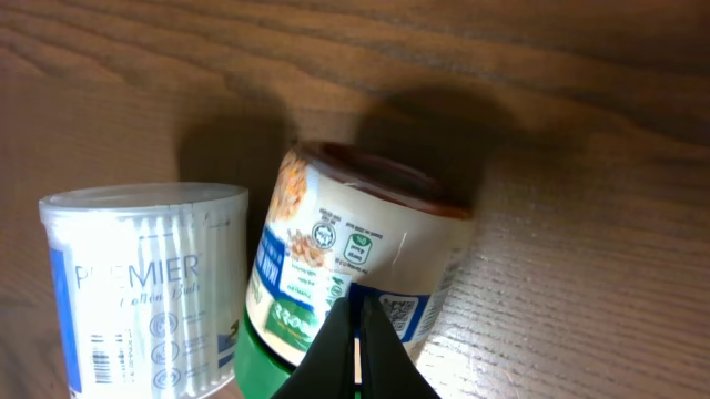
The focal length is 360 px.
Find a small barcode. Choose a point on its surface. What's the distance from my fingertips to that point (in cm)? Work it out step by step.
Where the fingertips would meet: at (350, 330), depth ~ 9.5 cm
Small barcode: at (107, 345), depth ~ 12.8 cm
Ahead = object depth - fingertip depth = 12.8 - 9.5 = 3.3 cm
Right of the fingertips ~ -8.8 cm
Down from the fingertips ~ 1.8 cm
Distance = sqrt(ahead**2 + right**2 + down**2) = sqrt(3.3**2 + (-8.8)**2 + 1.8**2) = 9.6 cm
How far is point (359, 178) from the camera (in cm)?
9.9
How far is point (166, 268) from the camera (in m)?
0.13
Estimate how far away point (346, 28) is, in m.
0.16
